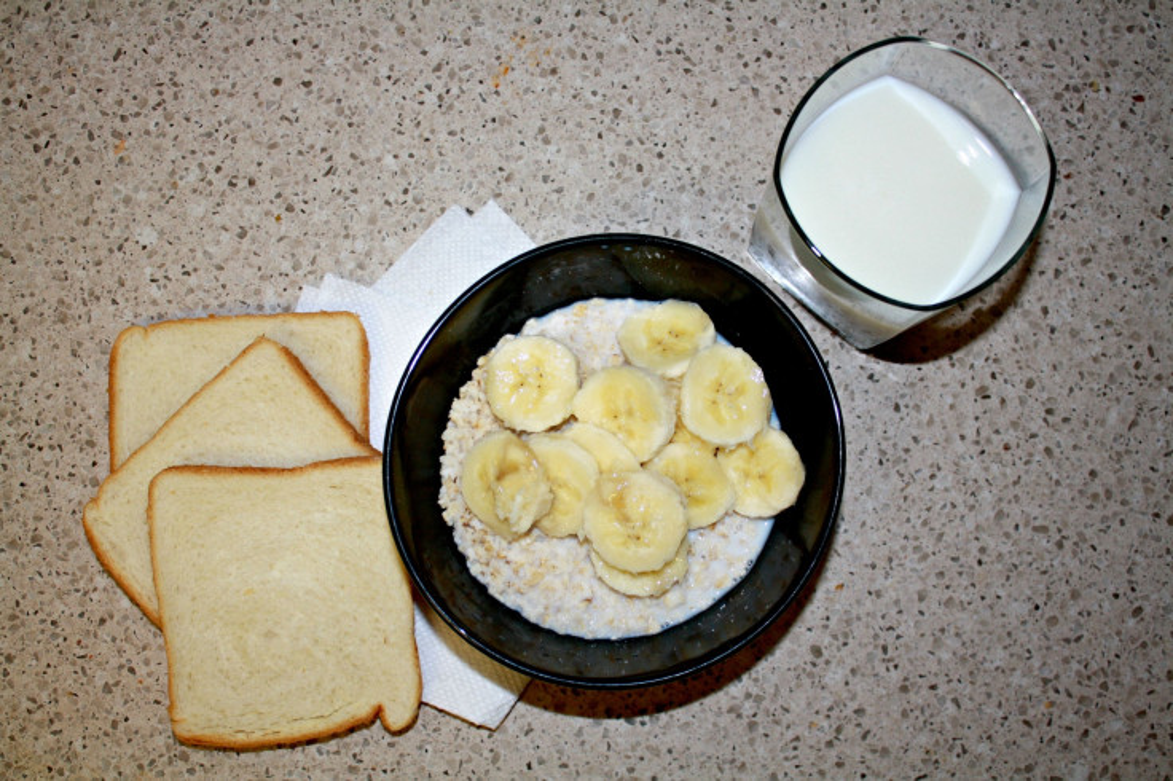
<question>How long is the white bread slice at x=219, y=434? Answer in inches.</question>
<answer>Approx. 4.0 inches</answer>
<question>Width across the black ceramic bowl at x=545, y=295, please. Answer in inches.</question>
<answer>Approx. 6.2 inches</answer>
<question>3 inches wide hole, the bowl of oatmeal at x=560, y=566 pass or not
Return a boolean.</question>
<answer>False</answer>
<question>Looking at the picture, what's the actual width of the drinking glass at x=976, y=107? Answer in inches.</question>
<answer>Approx. 3.6 inches</answer>
